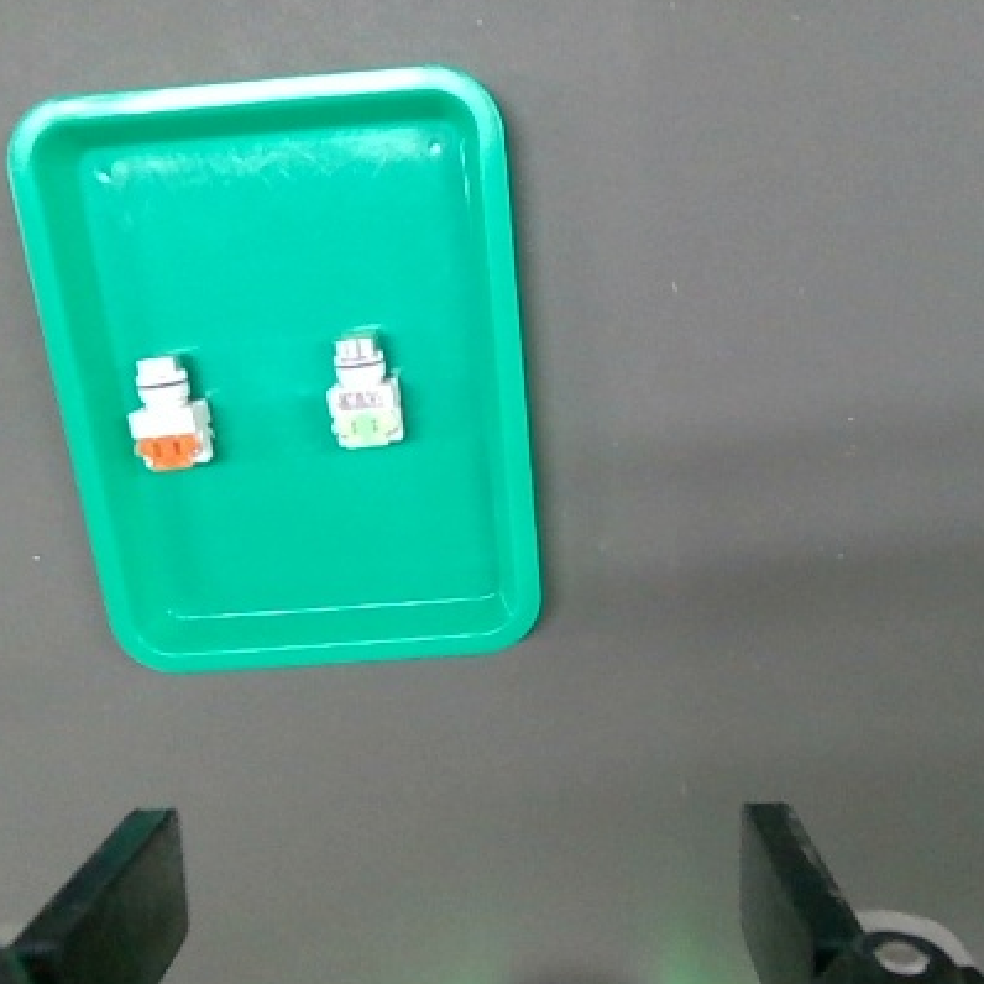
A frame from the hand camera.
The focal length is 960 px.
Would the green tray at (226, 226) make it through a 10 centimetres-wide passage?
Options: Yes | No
No
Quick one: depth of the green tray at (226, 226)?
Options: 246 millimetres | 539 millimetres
539 millimetres
